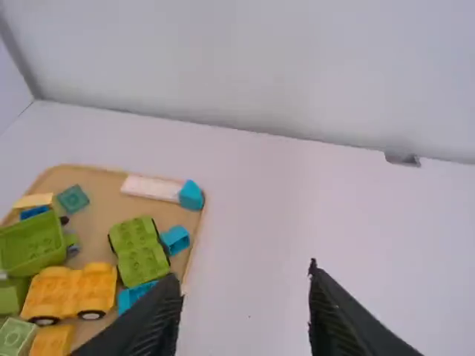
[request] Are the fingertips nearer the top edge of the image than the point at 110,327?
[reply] Yes
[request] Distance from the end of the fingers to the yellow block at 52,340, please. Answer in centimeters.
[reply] 31.4 centimeters
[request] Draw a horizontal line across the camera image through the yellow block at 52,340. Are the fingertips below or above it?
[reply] Above
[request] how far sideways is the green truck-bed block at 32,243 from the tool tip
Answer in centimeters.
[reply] Left 25.4 centimeters
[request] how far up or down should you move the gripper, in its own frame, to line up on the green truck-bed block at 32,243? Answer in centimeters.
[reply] Down 14.7 centimeters
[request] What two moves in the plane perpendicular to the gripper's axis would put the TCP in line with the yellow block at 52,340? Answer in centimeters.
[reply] Left 20.0 centimeters and down 20.8 centimeters
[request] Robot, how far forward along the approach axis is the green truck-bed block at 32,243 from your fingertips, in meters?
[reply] 0.206 meters
